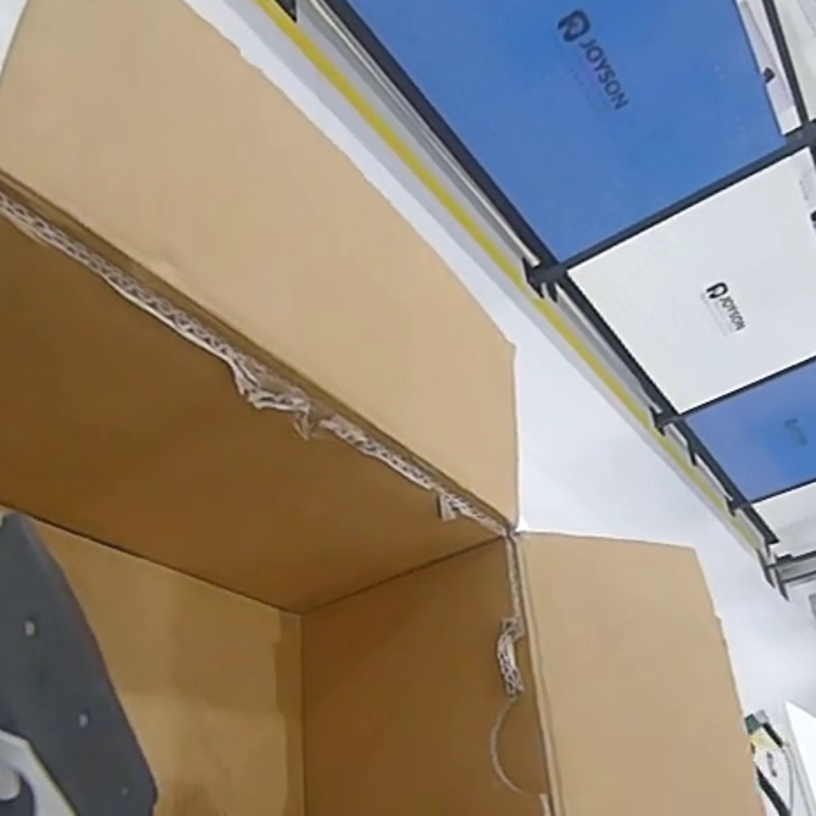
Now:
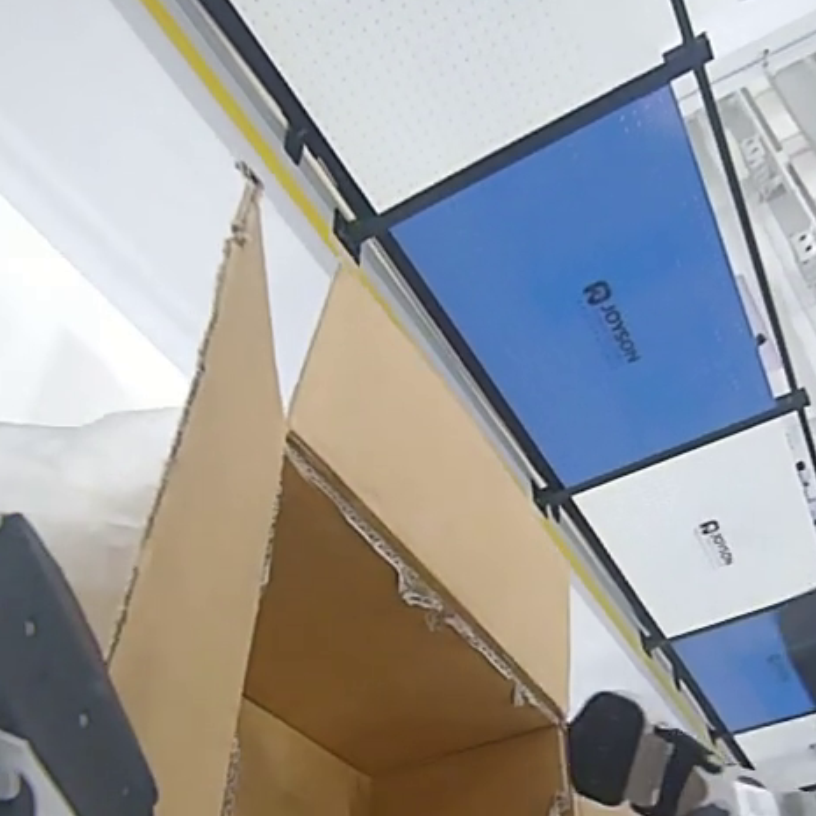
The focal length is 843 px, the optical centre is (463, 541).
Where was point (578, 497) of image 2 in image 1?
[574, 271]
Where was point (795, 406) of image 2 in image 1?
[807, 142]
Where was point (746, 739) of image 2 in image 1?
[766, 507]
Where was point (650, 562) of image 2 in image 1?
[656, 334]
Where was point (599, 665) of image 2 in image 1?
[608, 451]
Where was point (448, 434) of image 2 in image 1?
[300, 165]
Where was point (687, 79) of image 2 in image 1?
out of view
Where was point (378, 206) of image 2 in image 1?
out of view
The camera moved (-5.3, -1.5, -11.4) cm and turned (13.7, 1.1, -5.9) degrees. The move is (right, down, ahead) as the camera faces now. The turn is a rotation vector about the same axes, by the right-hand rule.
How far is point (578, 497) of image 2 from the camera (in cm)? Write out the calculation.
Match in image 1: (574, 271)
Lens distortion: small
Without the rotation = (574, 271) rotated by (-13.7, -1.1, 5.9) degrees = (569, 492)
Shift in x = 569 - 578 = -9 px, too small to triangulate
Depth ≈ 361.5 cm
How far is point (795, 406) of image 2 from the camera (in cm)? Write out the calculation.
Match in image 1: (807, 142)
Lens distortion: small
Without the rotation = (807, 142) rotated by (-13.7, -1.1, 5.9) degrees = (790, 402)
Shift in x = 790 - 795 = -5 px, too small to triangulate
Depth ≈ 318.6 cm
